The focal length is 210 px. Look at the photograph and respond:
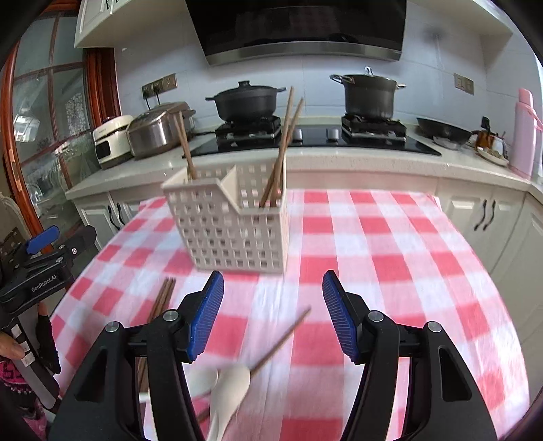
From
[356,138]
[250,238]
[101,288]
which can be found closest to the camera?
[250,238]

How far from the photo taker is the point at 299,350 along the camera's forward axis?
19.5 cm

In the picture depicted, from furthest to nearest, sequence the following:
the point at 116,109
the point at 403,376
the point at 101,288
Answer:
the point at 116,109, the point at 101,288, the point at 403,376

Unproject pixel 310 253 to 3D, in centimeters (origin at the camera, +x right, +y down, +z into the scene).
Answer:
(5.9, 4.6, 32.7)

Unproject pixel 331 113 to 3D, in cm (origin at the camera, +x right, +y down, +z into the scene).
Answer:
(28.8, -54.9, 90.7)

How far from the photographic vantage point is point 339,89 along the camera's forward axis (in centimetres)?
83.0

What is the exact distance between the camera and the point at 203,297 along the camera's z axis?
0.089 m

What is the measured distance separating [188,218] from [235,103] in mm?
539

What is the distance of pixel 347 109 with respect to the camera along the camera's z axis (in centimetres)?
65.1

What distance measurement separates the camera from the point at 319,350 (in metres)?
0.191

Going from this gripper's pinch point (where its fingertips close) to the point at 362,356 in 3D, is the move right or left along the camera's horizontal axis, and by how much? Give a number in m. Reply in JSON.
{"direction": "right", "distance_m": 0.032}

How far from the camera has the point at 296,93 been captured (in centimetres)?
87.4

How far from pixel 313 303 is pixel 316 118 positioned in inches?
36.08

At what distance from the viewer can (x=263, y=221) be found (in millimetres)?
240

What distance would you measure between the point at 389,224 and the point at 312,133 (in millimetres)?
433

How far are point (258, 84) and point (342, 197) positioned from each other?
2.551 feet

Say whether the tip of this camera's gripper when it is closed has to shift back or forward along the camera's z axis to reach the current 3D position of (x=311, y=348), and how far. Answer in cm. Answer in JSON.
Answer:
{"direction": "forward", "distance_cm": 6.7}

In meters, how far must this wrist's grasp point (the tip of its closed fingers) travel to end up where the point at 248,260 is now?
0.155

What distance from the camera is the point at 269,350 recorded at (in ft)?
0.649

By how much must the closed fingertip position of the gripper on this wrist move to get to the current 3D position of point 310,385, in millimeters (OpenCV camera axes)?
(35, 122, 30)

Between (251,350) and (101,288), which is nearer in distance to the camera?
(251,350)

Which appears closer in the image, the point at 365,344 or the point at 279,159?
the point at 365,344

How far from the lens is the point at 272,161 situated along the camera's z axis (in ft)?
0.912

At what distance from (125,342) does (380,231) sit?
0.390 m

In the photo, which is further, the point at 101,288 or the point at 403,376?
the point at 101,288

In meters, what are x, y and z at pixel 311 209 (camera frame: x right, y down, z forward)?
(0.081, -0.031, 0.438)

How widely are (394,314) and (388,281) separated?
5.6cm
